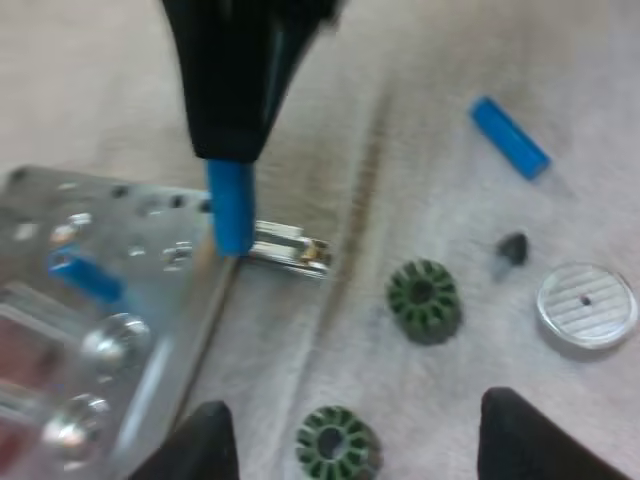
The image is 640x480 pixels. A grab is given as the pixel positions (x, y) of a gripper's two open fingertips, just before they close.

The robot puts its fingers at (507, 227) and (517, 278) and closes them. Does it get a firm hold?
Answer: Yes

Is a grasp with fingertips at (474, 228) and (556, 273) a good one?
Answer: No

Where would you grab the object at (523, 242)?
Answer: [[481, 252], [546, 251]]

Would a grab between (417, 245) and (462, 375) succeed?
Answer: Yes

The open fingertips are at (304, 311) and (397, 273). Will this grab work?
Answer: No

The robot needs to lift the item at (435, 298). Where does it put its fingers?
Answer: [[381, 327], [476, 290]]

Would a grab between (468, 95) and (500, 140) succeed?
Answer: No

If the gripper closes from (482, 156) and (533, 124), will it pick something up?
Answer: Yes

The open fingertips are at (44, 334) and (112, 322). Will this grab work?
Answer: No

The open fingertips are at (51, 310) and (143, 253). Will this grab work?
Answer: Yes

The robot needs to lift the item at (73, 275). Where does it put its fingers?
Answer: [[58, 279], [135, 281]]

